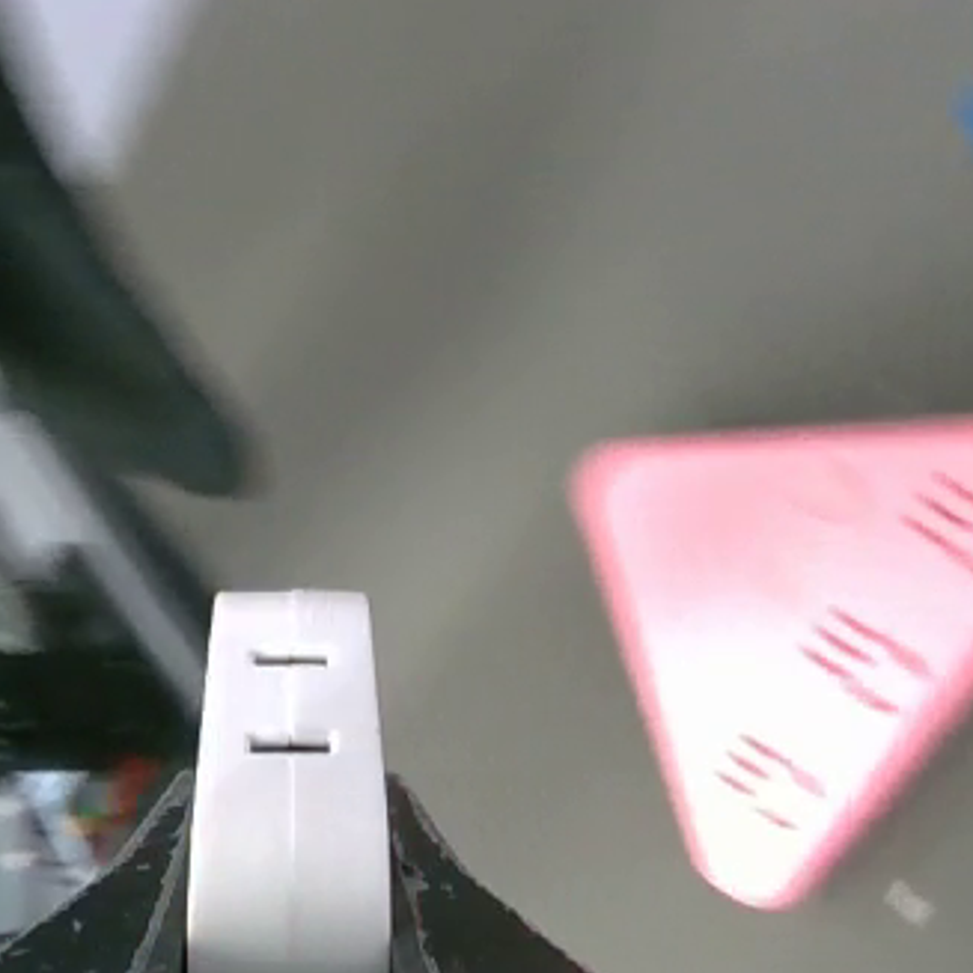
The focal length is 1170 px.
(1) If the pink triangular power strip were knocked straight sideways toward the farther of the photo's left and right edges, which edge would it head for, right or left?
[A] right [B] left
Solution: B
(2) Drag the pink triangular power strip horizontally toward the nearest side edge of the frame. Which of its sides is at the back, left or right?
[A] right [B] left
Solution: B
